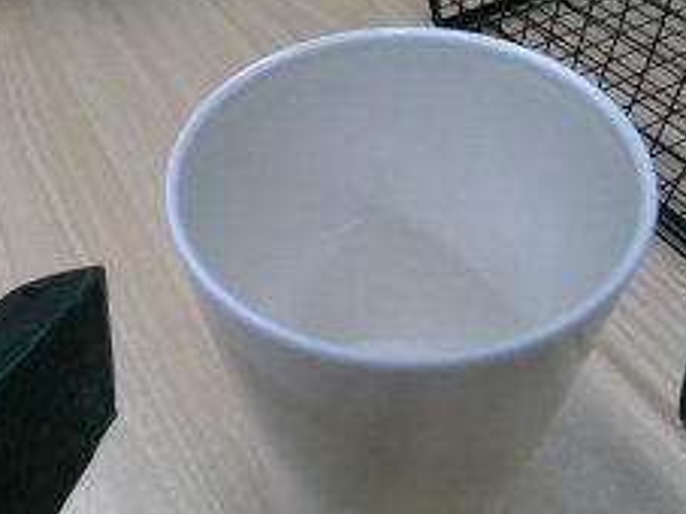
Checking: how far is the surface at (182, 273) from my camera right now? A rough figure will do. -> 22 cm
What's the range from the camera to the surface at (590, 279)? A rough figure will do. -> 12 cm
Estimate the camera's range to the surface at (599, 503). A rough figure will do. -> 17 cm
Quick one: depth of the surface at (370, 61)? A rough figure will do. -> 13 cm
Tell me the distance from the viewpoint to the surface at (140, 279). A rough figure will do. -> 22 cm
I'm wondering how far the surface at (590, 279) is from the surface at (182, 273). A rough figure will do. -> 14 cm
